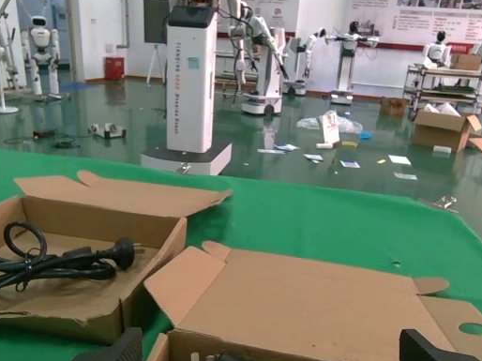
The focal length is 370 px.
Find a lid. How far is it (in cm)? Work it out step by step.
Location: (138, 197)
Opposite edges: (15, 179), (212, 205)
Size in pixels = √((212 − 15)² + (205 − 179)²) = 199 px
Physical size ≈ 31.0 cm
Distance from the camera = focal length × physical size ÷ size in pixels = 370 × 31.0 ÷ 199 = 57.6 cm
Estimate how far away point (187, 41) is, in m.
2.447
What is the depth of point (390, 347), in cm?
30.5
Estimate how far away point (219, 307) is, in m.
0.338
